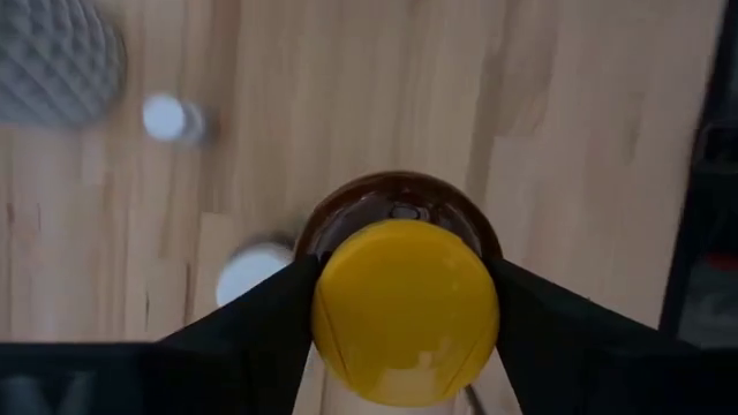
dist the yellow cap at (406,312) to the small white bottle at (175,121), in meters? Around 0.274m.
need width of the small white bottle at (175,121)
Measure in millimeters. Around 32mm.
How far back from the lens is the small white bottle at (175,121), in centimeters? Around 28.9cm.
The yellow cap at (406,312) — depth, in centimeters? Around 8.8cm.
